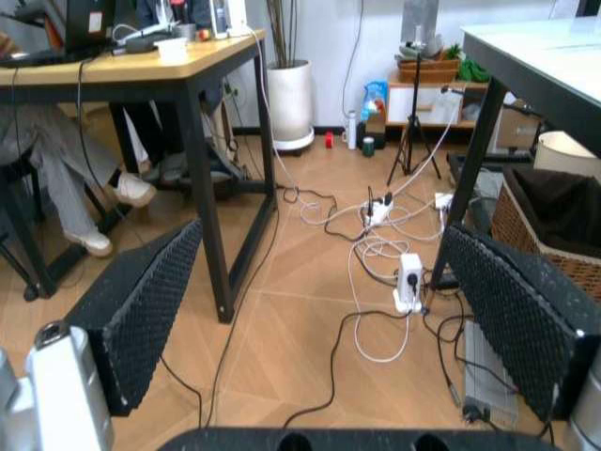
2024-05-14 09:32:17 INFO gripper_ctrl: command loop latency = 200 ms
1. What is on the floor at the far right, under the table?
It is a brown woven basket with a dark lining.
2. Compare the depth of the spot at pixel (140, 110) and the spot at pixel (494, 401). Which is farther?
Looks like the spot at pixel (140, 110).
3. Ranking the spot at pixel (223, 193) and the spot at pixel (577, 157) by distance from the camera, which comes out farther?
I think the spot at pixel (223, 193).
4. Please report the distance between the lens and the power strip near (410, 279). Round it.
Roughly 4 feet.
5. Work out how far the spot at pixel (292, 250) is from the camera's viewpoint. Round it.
Estimated at 5 feet.
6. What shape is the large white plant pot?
It is roughly cylindrical.
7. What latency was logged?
200 ms
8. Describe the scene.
This is an indoor workspace with a wooden-topped table on the left, another table on the right, and many cables running across a tan floor. Someone in light trousers and pale shoes is seated at the left, and two dark textured gripper fingers frame the view. Along the back wall are a potted plant, a tripod and a low cabinet.
